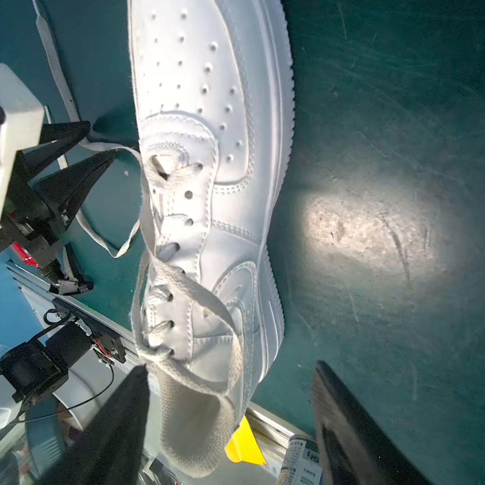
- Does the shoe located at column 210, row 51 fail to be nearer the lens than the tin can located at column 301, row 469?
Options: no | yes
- no
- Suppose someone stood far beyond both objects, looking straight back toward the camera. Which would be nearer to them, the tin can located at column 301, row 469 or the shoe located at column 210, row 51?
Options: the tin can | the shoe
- the tin can
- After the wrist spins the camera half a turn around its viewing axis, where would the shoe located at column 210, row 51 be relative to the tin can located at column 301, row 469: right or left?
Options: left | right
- right
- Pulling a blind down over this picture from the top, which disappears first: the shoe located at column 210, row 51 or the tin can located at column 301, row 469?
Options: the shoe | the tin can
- the shoe
